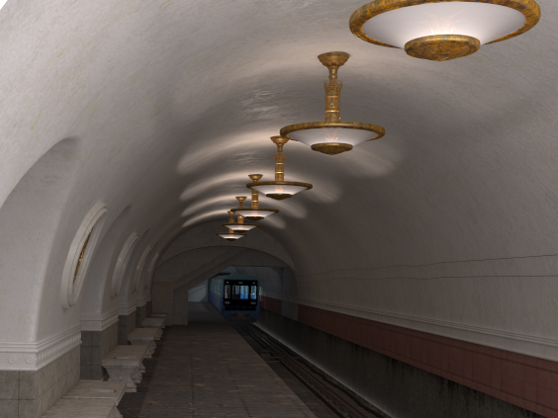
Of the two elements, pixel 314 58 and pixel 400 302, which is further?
pixel 400 302

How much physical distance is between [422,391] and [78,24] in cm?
1283

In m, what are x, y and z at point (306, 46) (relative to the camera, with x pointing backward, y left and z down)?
(-8.24, -0.24, -1.48)

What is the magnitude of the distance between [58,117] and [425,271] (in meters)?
10.7

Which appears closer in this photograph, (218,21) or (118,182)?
(218,21)

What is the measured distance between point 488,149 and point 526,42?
2825 millimetres

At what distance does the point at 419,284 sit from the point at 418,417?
2.57m

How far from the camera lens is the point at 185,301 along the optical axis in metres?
34.6

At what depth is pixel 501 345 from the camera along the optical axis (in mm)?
11939

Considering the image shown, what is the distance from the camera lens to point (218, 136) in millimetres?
12219

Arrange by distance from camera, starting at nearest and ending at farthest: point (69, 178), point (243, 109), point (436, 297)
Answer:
1. point (69, 178)
2. point (243, 109)
3. point (436, 297)

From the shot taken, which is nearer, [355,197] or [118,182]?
[118,182]

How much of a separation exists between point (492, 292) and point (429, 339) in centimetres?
339

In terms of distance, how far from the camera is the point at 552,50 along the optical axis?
7.11 metres

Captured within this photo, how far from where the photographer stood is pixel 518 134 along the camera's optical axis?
9018 mm

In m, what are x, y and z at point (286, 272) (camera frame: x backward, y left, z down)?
(-37.65, -0.31, 2.72)

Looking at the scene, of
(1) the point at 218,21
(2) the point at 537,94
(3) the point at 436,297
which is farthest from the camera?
(3) the point at 436,297

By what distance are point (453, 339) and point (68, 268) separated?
734 centimetres

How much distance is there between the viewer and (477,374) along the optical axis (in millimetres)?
12881

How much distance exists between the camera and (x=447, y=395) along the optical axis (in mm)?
14583

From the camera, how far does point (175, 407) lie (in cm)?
1216

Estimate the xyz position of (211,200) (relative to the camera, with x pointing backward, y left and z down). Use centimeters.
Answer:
(-2263, 175, -23)

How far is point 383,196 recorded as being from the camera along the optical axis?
595 inches
